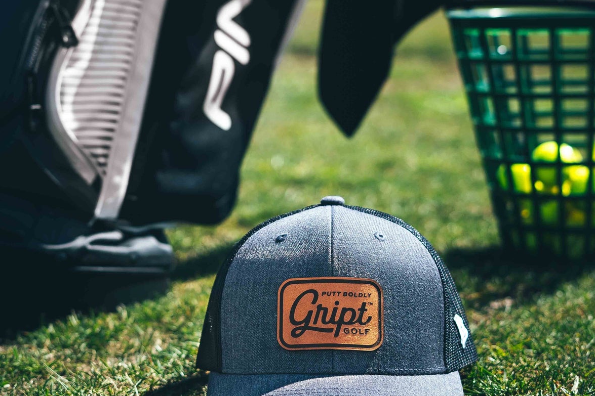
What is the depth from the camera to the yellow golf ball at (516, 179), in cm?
244.7
